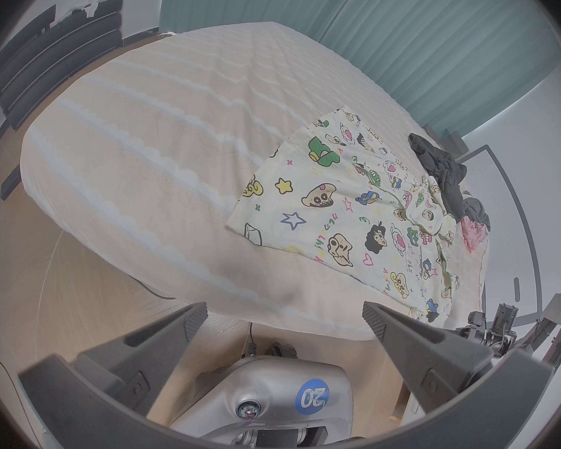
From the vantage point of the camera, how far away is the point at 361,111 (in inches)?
17.23

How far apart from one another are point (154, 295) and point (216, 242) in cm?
49.0

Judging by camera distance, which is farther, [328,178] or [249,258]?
[328,178]

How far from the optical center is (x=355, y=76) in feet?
2.125

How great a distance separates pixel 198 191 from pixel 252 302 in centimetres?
13.1

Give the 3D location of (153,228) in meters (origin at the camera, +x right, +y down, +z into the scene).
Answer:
(-0.125, 0.004, 0.141)

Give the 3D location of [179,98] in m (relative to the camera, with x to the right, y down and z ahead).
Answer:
(-0.153, -0.190, 0.190)

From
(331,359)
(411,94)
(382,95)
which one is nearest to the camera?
(331,359)

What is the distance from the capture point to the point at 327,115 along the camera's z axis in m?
0.316

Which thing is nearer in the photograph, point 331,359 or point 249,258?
point 249,258

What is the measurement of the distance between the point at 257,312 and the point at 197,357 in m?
0.471

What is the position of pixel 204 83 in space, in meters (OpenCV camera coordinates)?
(-0.134, -0.245, 0.220)

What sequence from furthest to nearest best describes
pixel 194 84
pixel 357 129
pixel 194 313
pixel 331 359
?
pixel 331 359 → pixel 357 129 → pixel 194 84 → pixel 194 313

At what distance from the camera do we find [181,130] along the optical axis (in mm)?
176

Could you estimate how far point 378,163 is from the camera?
1.074 feet

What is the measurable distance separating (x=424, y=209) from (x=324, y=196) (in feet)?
1.153

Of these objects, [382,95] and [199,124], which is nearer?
[199,124]

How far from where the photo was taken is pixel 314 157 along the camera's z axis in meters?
0.214

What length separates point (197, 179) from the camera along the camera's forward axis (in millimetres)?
167

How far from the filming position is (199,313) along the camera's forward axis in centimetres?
8.6

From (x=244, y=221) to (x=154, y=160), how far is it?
126 millimetres

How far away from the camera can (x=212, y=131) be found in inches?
7.58

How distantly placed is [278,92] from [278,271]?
34.1cm
